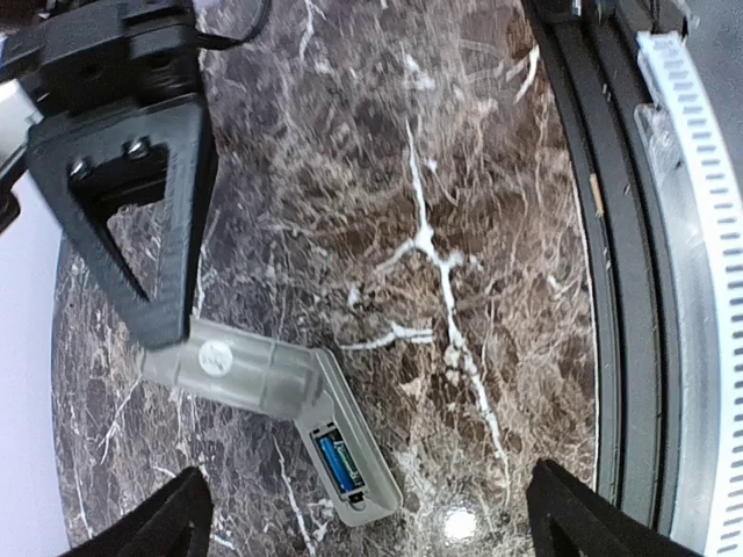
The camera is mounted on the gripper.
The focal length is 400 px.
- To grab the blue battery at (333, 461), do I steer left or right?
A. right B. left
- B.
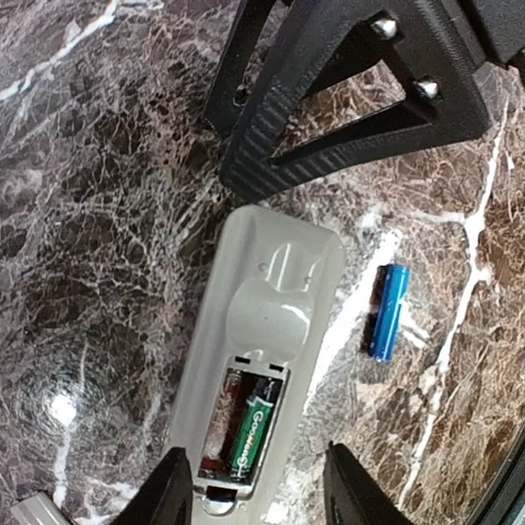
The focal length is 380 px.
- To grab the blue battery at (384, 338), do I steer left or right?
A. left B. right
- B.
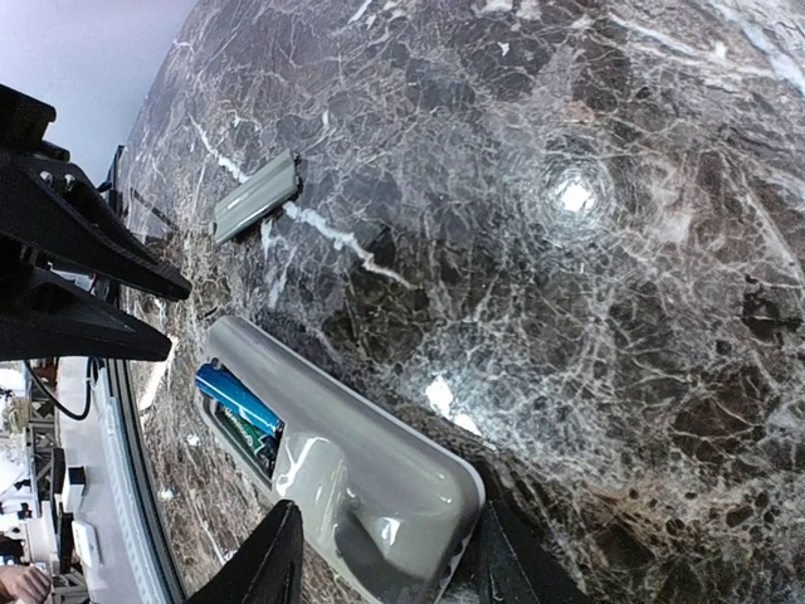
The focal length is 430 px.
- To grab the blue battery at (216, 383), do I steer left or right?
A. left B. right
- A.
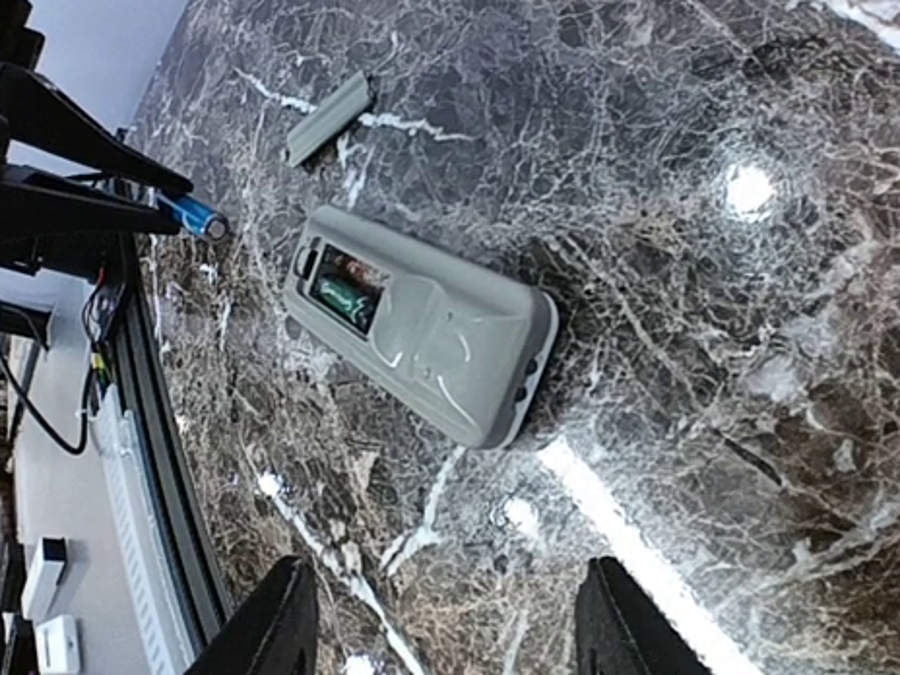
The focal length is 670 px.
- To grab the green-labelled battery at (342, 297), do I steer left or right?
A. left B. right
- A.
